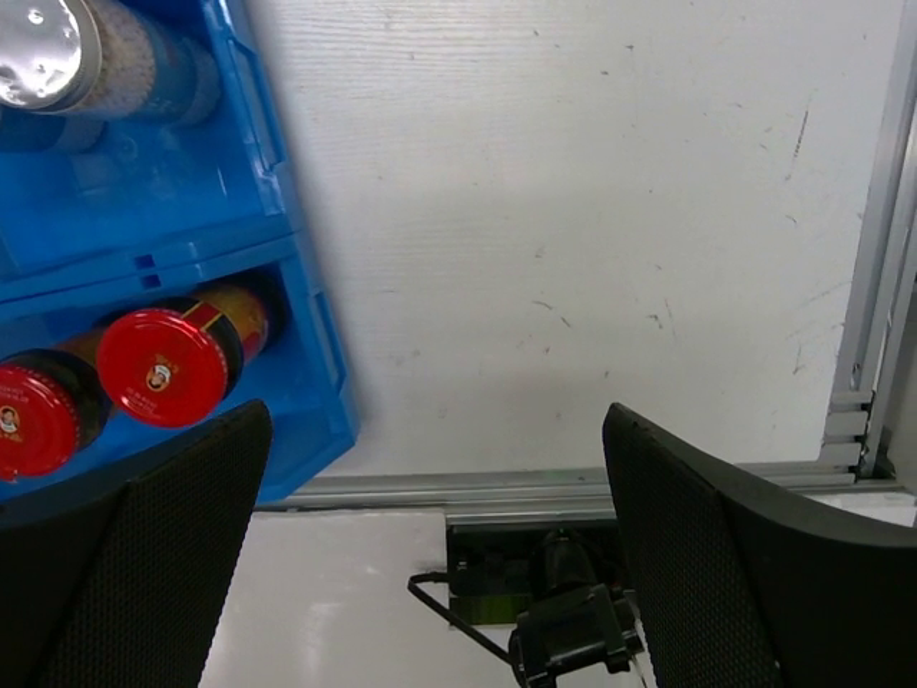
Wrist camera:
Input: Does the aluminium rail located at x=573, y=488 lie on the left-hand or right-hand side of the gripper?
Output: Right
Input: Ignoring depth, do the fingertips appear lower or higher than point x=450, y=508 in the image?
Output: Higher
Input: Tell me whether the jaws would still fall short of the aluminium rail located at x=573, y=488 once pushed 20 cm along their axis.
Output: No
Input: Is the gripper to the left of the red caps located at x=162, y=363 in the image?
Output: No
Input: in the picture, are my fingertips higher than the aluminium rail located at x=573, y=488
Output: Yes
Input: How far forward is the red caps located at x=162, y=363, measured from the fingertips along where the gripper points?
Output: ~9.6 cm
